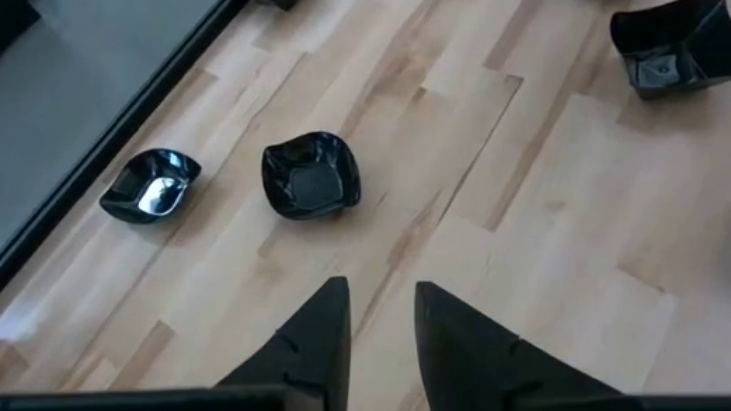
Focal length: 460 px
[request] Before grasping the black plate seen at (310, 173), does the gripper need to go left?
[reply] Yes.
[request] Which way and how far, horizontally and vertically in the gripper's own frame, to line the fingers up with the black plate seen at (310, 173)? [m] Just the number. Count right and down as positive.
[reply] -0.043, 0.047
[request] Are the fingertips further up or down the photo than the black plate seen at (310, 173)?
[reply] Down.
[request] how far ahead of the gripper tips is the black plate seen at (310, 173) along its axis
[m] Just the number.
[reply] 0.312
